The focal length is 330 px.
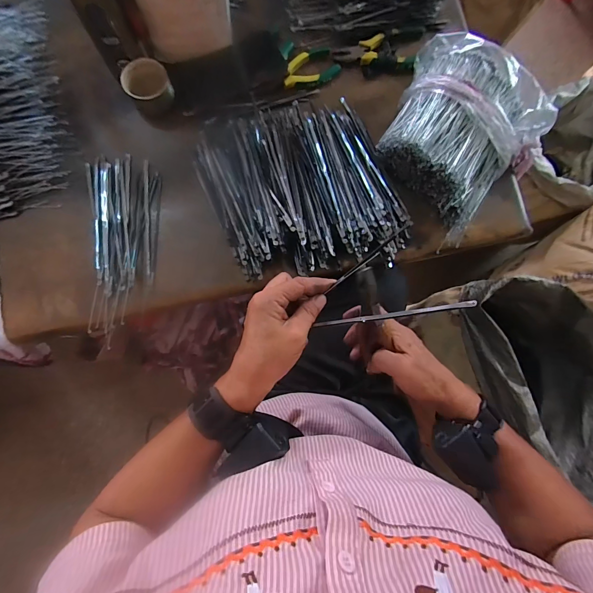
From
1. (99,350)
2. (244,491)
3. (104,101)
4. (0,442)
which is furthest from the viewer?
(0,442)

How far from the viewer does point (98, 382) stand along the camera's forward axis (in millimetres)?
1064

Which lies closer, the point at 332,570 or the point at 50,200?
the point at 332,570

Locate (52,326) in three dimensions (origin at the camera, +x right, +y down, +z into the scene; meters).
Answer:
(-0.339, 0.041, 0.458)

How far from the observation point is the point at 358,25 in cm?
51.7

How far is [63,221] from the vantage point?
473 mm

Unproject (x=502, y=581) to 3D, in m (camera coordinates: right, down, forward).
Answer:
(0.119, 0.164, 0.190)

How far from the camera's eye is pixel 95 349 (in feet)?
2.960

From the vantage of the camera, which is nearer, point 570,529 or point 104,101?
point 570,529

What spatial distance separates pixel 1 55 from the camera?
43.2 centimetres

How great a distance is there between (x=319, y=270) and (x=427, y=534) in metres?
0.316

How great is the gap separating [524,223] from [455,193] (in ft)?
0.527

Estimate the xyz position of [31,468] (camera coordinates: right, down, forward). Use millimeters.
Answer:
(-816, 529, 1018)

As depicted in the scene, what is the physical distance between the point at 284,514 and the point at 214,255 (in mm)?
347

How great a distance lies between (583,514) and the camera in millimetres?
306

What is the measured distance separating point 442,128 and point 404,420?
417 mm

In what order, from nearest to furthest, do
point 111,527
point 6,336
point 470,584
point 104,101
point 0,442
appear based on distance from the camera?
point 470,584 → point 111,527 → point 6,336 → point 104,101 → point 0,442

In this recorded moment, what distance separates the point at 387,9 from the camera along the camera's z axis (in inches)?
20.37

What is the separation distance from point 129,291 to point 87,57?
1.251 feet

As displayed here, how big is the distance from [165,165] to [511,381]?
0.648m

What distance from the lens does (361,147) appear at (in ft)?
1.567

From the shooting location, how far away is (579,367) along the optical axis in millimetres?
698
